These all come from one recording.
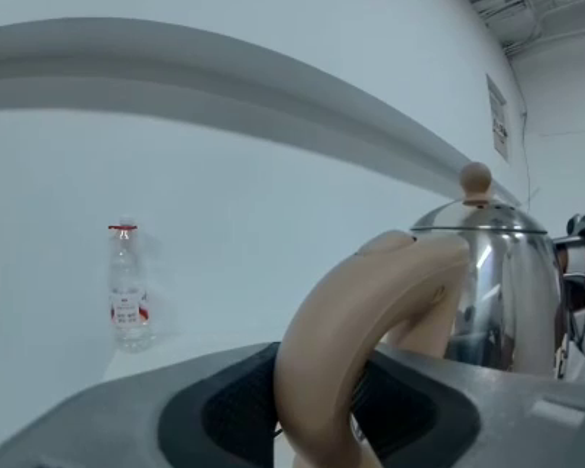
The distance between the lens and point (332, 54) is 18.0 inches.
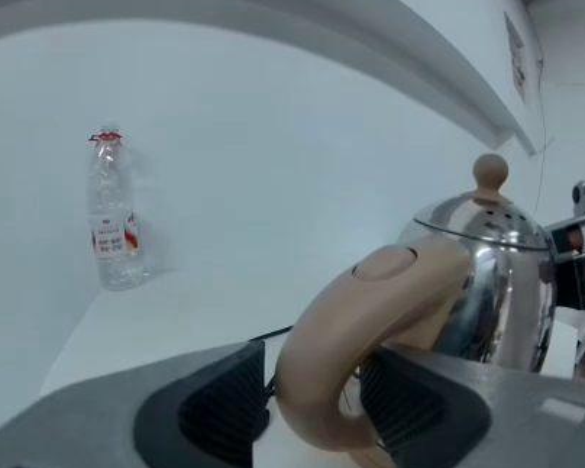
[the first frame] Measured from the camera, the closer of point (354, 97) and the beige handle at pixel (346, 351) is the beige handle at pixel (346, 351).
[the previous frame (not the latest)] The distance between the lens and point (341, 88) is 20.2 inches.
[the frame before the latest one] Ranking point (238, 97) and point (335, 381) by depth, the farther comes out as point (238, 97).
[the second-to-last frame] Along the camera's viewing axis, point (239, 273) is 22.9 inches out.
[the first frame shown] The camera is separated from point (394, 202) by 31.0 inches.
